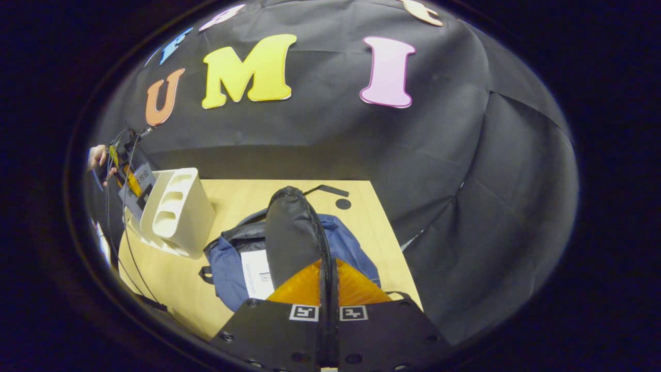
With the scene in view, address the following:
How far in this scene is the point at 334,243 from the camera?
422 millimetres

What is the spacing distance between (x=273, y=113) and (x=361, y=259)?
56.6 centimetres

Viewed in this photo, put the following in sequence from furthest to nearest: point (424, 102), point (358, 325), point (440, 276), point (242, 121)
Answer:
point (440, 276) → point (242, 121) → point (424, 102) → point (358, 325)

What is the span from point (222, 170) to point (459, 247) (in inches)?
46.20

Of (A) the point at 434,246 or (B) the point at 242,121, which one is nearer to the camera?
(B) the point at 242,121

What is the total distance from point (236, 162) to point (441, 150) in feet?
2.716

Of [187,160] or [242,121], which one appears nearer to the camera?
[242,121]

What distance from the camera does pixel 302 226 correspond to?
174mm

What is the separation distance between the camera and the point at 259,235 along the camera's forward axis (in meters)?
0.421

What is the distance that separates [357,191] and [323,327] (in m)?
0.651

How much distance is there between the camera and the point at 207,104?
41.7 centimetres

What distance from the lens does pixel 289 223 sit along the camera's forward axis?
18.7 centimetres

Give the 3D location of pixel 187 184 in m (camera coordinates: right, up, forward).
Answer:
(-0.410, 0.057, 0.369)

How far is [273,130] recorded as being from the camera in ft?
1.712

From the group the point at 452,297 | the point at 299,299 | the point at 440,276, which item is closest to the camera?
the point at 299,299

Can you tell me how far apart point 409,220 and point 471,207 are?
0.347 metres

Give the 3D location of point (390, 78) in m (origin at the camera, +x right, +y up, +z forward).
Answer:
(0.194, 0.428, 0.364)

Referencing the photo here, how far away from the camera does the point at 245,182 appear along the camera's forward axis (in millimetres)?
688

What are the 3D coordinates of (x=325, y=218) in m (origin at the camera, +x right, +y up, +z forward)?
(-0.006, -0.051, 0.477)

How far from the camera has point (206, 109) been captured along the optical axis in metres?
0.429

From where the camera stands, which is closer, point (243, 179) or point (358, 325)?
point (358, 325)

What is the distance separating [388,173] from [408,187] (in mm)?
125

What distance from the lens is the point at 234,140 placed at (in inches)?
21.07
